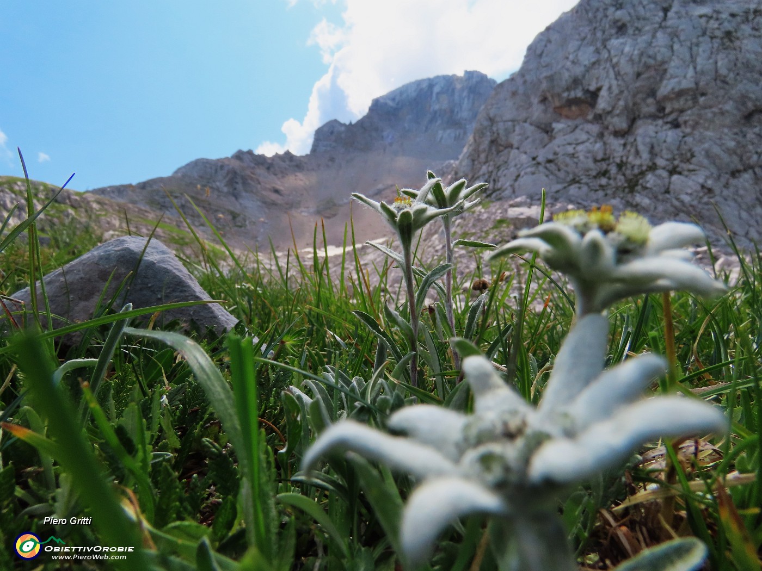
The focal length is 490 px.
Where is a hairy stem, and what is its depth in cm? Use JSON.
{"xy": [449, 283], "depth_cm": 20.7}
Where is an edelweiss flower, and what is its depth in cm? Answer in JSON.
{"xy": [617, 256], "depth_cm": 10.1}
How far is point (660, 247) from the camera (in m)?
0.103
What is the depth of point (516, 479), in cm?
8.1
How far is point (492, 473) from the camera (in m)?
0.082
